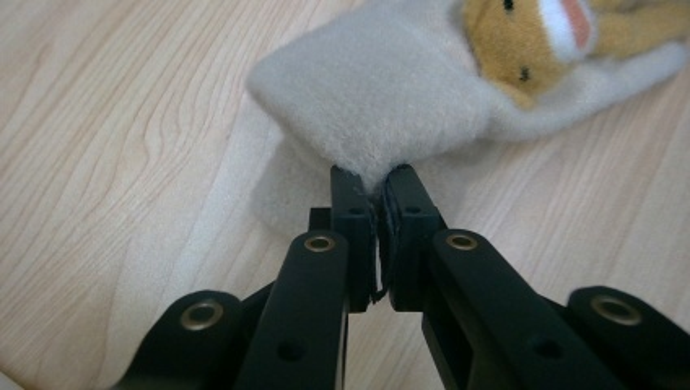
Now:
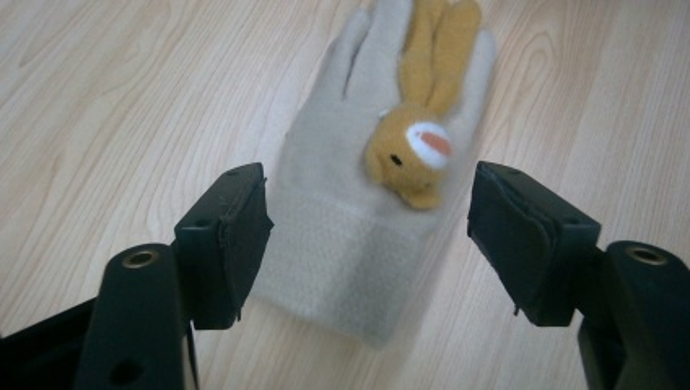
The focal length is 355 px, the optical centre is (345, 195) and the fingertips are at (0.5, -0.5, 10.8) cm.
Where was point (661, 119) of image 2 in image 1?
out of view
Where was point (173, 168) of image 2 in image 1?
[184, 75]
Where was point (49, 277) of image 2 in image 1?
[18, 188]
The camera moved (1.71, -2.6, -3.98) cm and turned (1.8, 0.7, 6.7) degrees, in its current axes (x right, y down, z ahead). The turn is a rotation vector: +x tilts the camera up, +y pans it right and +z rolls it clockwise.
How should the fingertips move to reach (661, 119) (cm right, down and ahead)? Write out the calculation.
Same point in image 1: out of view, so can't triangulate
Depth ≈ 20.4 cm
Right of the camera ≈ 18.4 cm
Down from the camera ≈ -4.4 cm
Offset = (right, down, depth) - fingertips = (18.4, -4.4, 20.4) - (0.5, -0.5, 10.8) = (17.9, -3.9, 9.6) cm
Between the fingers? no
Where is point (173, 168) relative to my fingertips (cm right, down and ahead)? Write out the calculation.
Same point in image 1: (184, 75)
Lens distortion: small
Corrected for the turn = (184, 75) rotated by (-1.8, -0.7, -6.7) degrees = (168, 106)
Shift in y = 106 - 168 = -62 px
Pixels from centre = 106 - 195 = -89 px
Depth = (focal length · move down - pixels from centre · move ahead) / shift = (355 · (-2.6) - (-89) · (-3.98)) / (-62) = (-923 - 354.22) / (-62) = -1277.22 / (-62) = 20.6 cm
Right of the camera = (x - centre x) · depth / focal length = (173 - 345) · 20.6 / 355 = -10.0 cm
Down from the camera = (y - centre y) · depth / focal length = (168 - 195) · 20.6 / 355 = -1.6 cm
Offset = (right, down, depth) - fingertips = (-10.0, -1.6, 20.6) - (0.5, -0.5, 10.8) = (-10.5, -1.1, 9.8) cm
Between the fingers? no
